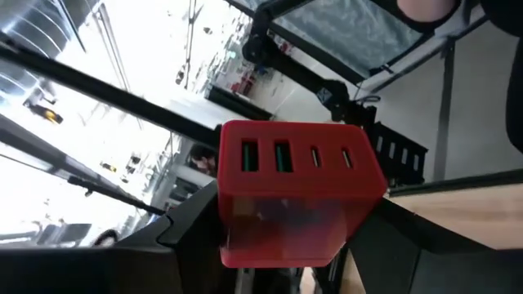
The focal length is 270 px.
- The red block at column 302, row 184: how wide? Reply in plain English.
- To fit around the red block at column 302, row 184, the fingers should spread 45 mm.
